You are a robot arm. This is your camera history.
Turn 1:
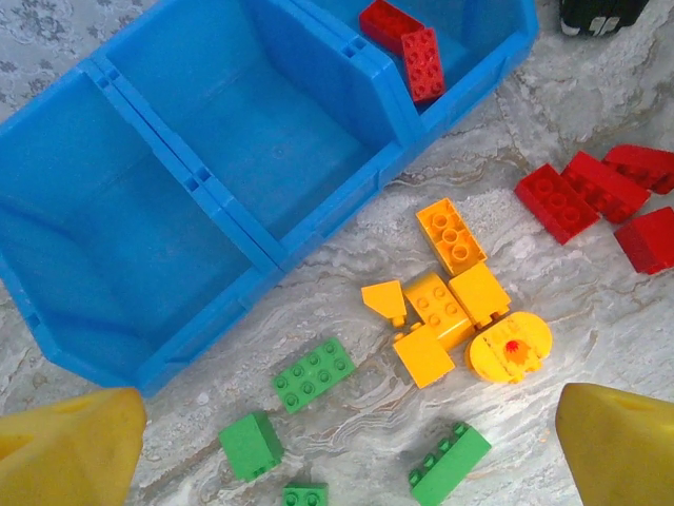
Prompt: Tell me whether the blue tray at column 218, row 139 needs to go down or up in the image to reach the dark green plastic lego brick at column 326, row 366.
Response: down

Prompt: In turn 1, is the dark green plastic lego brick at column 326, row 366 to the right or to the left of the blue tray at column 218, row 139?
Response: right

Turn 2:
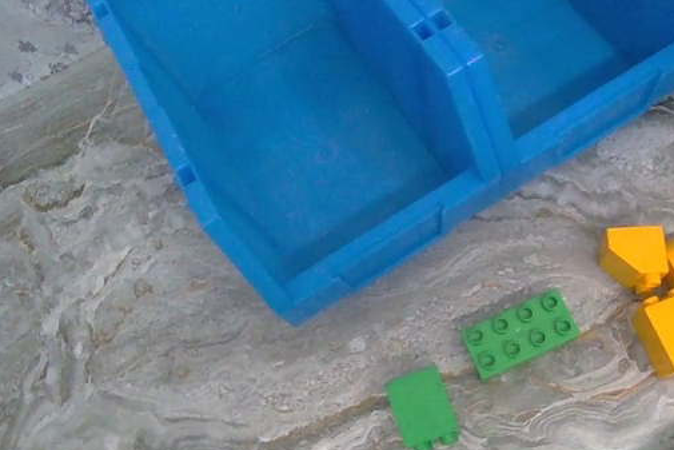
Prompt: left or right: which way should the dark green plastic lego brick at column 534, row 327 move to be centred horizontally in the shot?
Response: left

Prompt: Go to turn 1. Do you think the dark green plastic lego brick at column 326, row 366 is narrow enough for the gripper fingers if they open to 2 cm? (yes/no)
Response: No.

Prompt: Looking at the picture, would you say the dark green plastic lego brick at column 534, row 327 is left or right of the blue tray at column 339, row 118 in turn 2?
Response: right

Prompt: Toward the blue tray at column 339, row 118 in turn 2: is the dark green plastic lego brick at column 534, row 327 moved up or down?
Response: up

